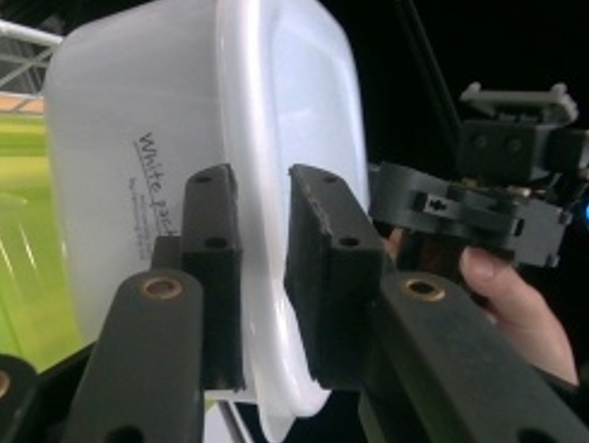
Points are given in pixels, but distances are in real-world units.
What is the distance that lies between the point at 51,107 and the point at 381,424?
0.407 feet

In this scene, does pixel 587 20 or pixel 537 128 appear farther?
pixel 587 20

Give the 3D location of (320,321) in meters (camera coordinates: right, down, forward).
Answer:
(0.004, 0.016, 0.086)

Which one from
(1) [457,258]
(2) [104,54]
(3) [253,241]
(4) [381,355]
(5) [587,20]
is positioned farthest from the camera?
(5) [587,20]

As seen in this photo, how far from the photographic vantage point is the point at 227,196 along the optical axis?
97 millimetres

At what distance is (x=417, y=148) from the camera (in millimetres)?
1159

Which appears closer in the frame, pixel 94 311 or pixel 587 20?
pixel 94 311

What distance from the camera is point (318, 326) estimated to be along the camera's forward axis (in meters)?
0.09

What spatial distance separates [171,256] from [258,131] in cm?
3.5

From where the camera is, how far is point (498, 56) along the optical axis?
1.08 m

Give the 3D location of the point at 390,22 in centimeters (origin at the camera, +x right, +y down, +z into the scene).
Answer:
(18.9, -39.9, 108.3)

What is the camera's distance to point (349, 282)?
0.274 feet

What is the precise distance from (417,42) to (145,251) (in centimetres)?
105.2

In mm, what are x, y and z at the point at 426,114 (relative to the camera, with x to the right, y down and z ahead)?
(270, -223, 1136)

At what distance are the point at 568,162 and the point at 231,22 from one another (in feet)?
0.77

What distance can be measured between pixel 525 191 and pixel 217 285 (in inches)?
9.82

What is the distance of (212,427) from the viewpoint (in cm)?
60.5

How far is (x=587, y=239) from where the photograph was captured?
111.0cm

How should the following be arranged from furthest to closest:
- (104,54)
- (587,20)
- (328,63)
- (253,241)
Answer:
(587,20) > (328,63) > (104,54) > (253,241)

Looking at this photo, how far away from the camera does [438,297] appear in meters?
0.08

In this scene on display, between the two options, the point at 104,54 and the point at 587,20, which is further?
the point at 587,20

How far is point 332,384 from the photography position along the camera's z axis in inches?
3.59

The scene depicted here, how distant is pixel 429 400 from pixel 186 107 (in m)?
0.09
